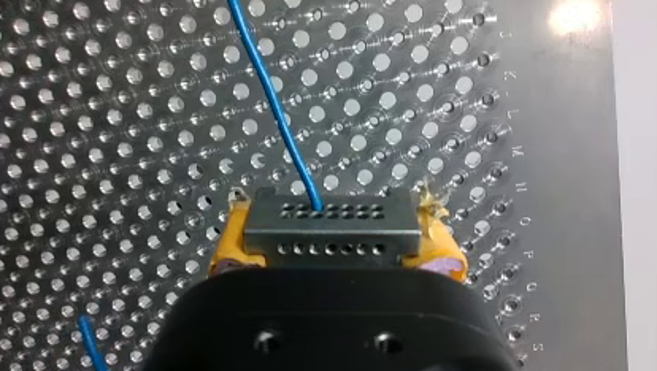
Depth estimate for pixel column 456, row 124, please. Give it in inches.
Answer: 10.5 inches
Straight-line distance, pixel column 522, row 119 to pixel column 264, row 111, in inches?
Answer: 5.7 inches
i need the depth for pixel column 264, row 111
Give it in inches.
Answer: 10.9 inches
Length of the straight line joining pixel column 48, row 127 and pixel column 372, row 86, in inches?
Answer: 7.9 inches
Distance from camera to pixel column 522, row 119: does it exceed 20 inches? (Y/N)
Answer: N
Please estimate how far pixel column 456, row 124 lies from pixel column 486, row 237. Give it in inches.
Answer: 2.8 inches
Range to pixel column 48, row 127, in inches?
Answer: 11.7 inches
